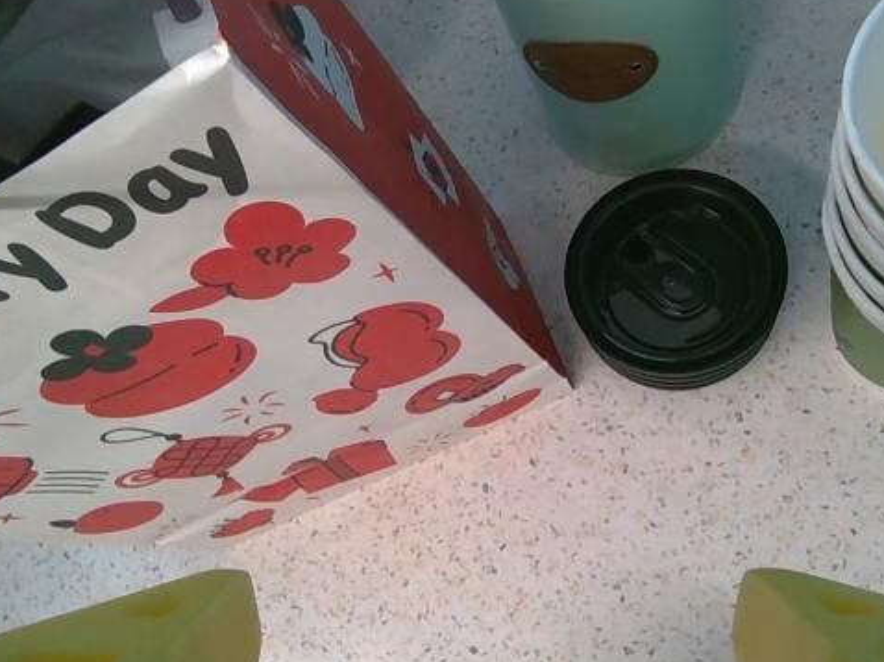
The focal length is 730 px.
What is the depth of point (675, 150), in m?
0.36
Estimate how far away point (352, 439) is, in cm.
30.3
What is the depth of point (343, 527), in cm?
37.4
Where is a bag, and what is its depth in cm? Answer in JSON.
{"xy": [248, 300], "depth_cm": 18.5}
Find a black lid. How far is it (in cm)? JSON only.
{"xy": [675, 274], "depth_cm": 31.5}
